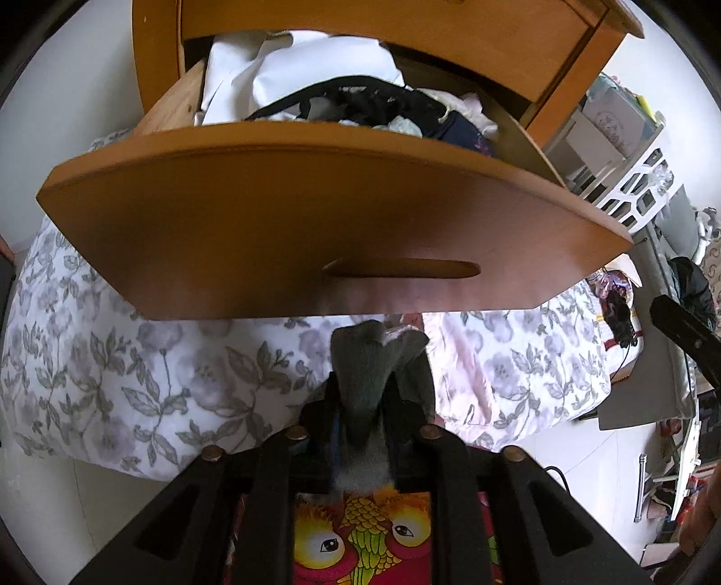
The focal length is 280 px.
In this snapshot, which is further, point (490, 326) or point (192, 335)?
point (490, 326)

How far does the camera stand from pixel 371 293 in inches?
7.03

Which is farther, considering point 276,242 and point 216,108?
point 216,108

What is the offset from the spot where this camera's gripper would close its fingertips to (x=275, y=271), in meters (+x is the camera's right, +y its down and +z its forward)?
(-0.044, -0.054, 0.008)

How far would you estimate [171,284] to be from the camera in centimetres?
13.0

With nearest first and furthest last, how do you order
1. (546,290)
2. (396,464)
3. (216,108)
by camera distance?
(396,464) < (216,108) < (546,290)

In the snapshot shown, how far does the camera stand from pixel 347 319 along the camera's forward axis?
0.342 m

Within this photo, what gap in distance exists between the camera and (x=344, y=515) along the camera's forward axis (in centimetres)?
15.3

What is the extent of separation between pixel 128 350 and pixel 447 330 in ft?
1.355

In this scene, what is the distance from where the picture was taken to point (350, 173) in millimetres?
86

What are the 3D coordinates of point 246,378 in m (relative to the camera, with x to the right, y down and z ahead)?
(-0.127, 0.078, 0.286)

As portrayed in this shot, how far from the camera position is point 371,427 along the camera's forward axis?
0.306 ft

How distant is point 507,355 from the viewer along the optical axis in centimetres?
38.0

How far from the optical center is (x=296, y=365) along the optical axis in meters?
0.306

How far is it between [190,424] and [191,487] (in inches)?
10.47

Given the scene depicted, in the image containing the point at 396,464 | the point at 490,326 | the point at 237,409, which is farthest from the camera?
the point at 490,326

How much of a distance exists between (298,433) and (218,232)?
8.5cm

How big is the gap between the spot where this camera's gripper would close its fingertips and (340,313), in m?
0.081

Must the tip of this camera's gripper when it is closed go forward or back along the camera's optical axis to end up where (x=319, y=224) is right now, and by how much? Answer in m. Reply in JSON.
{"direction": "back", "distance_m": 0.021}

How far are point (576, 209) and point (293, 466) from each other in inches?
6.88

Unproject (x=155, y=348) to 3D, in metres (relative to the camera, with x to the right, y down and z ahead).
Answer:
(-0.247, 0.049, 0.267)

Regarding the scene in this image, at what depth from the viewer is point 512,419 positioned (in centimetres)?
34.0

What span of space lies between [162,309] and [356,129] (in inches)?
6.66

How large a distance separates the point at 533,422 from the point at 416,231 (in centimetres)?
39.8

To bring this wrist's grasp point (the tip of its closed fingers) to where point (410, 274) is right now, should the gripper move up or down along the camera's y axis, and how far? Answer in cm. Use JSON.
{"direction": "up", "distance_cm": 5.5}

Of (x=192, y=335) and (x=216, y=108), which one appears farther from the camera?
(x=192, y=335)

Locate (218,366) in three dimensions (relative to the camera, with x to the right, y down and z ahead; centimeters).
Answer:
(-16.1, 6.6, 28.3)
